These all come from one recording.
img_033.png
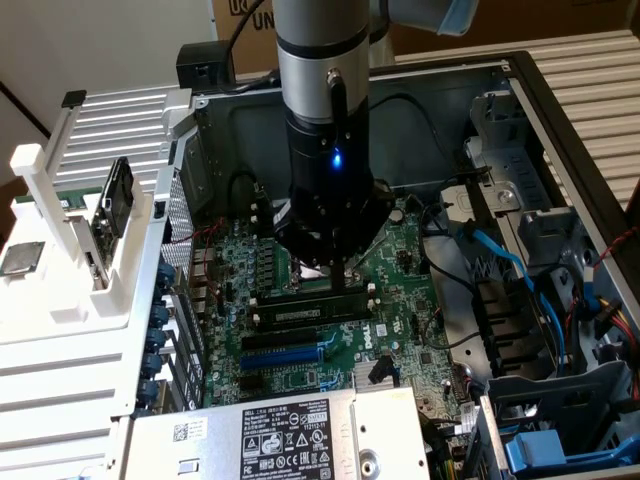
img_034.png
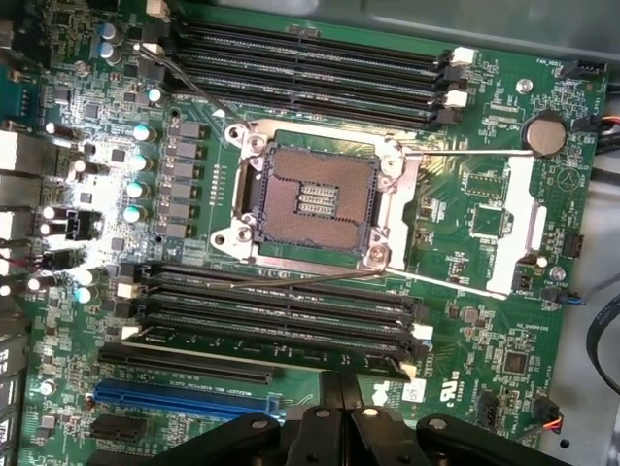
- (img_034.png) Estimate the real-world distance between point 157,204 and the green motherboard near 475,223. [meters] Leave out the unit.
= 0.170
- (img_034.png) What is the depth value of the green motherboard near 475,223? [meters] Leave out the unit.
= 0.205
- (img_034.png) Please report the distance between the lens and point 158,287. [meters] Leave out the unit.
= 0.200
